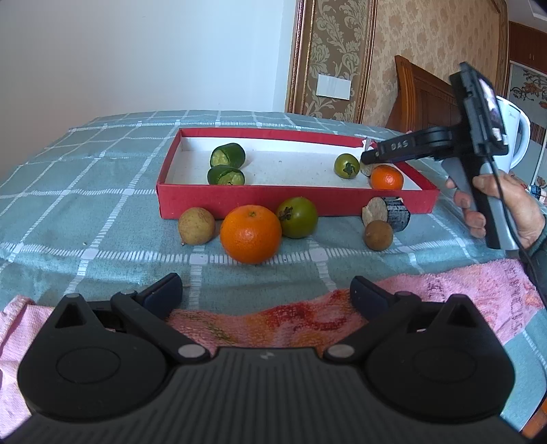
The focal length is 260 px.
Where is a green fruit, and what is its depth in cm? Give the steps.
Position in the image: (297, 213)
Edges: (292, 197), (304, 237)
Span in the image = √((304 - 292)² + (237 - 197)²) = 42 px
Actual span ≈ 3.2 cm
Distance from the camera = focal length · actual span / span in the image = 260 · 3.2 / 42 = 19.8 cm
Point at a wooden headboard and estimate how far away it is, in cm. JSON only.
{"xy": [426, 102], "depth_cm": 109.8}
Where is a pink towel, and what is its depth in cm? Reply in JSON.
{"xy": [295, 321], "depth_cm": 12.3}
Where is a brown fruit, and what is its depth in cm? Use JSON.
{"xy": [378, 232], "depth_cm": 19.6}
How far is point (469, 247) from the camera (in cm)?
21.6
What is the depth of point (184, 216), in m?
0.181
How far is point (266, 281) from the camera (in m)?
0.164
